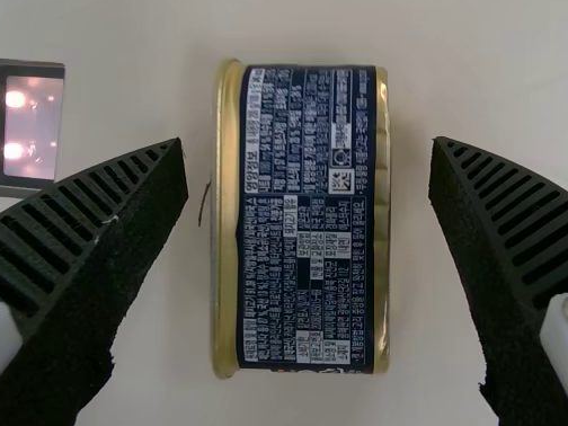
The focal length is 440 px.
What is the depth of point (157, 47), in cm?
19.8
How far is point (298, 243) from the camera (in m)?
0.133
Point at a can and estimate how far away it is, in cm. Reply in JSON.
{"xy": [312, 225], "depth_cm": 13.3}
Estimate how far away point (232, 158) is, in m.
0.136
